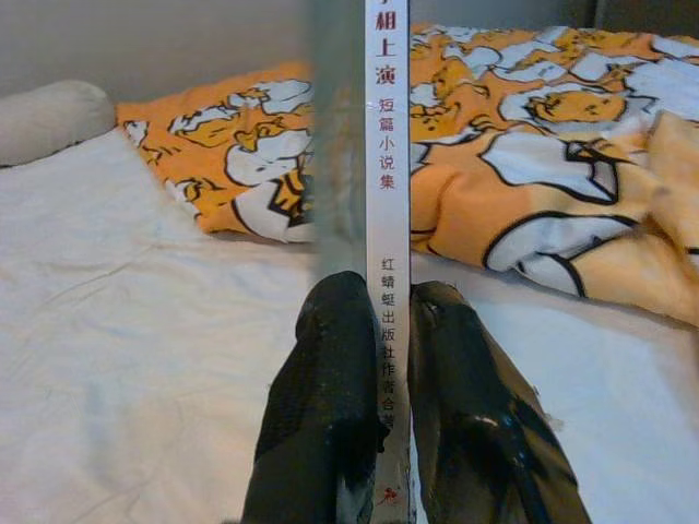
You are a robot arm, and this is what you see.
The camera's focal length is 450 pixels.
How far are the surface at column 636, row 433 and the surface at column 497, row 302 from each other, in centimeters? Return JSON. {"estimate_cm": 12.5}
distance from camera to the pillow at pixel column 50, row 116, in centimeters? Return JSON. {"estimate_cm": 86.0}
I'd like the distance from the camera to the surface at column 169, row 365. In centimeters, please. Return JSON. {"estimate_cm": 36.0}
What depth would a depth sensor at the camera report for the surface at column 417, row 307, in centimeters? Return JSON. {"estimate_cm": 8.3}
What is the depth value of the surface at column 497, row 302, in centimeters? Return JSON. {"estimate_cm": 34.7}
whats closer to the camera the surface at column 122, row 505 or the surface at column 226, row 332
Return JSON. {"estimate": "surface at column 122, row 505"}
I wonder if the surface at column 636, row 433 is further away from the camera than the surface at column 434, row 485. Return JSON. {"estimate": true}
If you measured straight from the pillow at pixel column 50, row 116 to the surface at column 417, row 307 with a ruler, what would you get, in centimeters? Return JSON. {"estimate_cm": 102.6}
